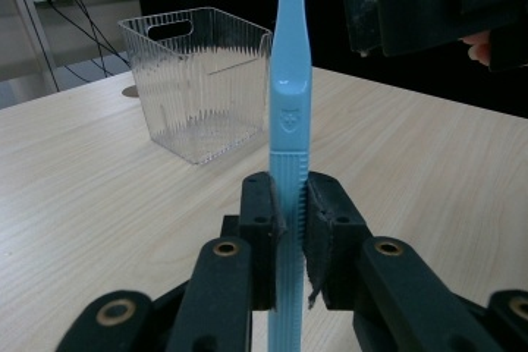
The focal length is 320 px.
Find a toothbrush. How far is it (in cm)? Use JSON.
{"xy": [289, 94], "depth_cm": 7.9}
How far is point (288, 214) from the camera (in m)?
0.091
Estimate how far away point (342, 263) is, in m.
0.073
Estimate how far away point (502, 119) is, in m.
0.411
